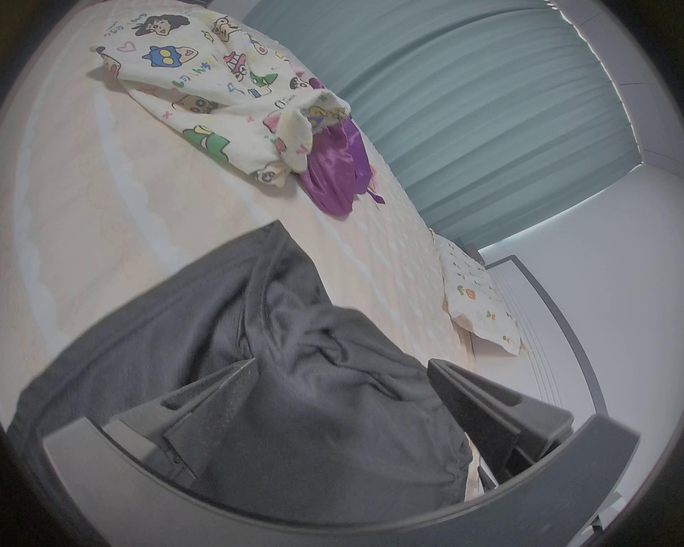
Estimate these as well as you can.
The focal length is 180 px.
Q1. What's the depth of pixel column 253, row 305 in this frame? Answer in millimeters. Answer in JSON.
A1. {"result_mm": 100}

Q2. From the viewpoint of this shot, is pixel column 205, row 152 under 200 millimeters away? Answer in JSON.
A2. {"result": true}

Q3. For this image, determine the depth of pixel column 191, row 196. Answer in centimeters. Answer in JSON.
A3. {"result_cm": 9.9}

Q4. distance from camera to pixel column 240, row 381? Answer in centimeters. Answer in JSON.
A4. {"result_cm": 7.3}

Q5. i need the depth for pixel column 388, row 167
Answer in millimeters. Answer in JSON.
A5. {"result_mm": 907}

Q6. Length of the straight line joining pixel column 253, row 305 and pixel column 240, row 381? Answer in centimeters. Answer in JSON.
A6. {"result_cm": 4.2}

